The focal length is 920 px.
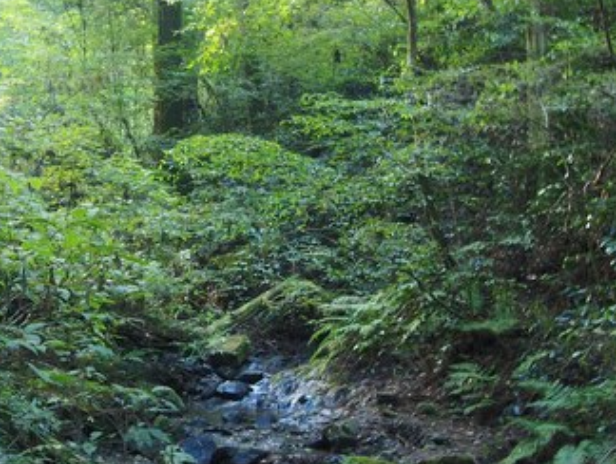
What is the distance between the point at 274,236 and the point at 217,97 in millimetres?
5600

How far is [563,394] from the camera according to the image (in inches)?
275

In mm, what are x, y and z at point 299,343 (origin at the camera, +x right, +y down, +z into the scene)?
(-112, 1346, 11152)

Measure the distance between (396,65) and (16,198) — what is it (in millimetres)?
6701

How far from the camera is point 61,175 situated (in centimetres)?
1241

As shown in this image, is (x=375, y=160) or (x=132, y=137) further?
(x=132, y=137)

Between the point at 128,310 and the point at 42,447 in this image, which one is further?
the point at 128,310

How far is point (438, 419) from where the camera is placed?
8.46 m

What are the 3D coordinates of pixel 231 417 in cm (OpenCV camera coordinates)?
(-75, 181, 893)

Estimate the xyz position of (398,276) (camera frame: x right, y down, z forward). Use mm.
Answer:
(969, 483, 10069)

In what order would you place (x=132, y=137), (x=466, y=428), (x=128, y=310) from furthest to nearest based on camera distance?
(x=132, y=137), (x=128, y=310), (x=466, y=428)

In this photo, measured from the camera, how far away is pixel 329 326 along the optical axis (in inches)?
394

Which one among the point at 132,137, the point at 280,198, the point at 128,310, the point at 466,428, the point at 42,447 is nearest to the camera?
the point at 42,447

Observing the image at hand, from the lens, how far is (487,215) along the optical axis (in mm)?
9694

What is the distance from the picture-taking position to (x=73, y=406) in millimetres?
6964

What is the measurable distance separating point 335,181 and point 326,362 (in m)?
2.46

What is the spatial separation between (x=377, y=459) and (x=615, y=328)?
7.00 feet

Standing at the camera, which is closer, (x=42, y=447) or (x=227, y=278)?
(x=42, y=447)

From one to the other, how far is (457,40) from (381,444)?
6313 mm

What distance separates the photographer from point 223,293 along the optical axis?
1187 centimetres

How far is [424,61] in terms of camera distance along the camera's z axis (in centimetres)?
1301

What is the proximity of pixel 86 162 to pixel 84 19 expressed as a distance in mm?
7375

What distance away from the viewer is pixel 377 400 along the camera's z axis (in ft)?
29.6
